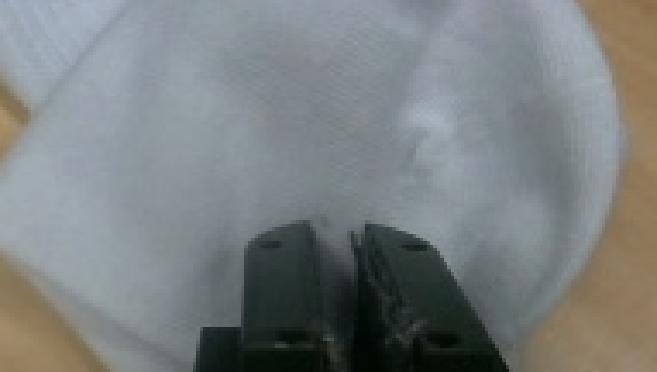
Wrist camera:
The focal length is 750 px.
Question: How far into the scene is the folded sock @ (307, 36), counting from the camera?
(A) 4.3 inches
(B) 2.4 inches
(C) 1.4 inches
Answer: (A)

Question: What distance separates the spot at (201, 184) from the camera?
(A) 3.9 inches
(B) 2.3 inches
Answer: (A)

Question: Would you say the spot at (304, 201) is behind the spot at (614, 43), depth-wise, from the camera's view?
(A) No
(B) Yes
Answer: (A)

Question: the depth at the spot at (579, 249)?
(A) 7.8 inches
(B) 2.3 inches
(C) 4.2 inches
Answer: (C)

Question: Find the depth of the spot at (569, 318).
(A) 4.5 inches
(B) 1.7 inches
(C) 7.3 inches
(D) 2.7 inches
Answer: (A)

Question: Is it more than 2 inches from the camera to the spot at (208, 56)?
(A) Yes
(B) No
Answer: (A)

Question: Can you measure the spot at (208, 56) to the folded sock @ (307, 36)?
Answer: 0.6 inches

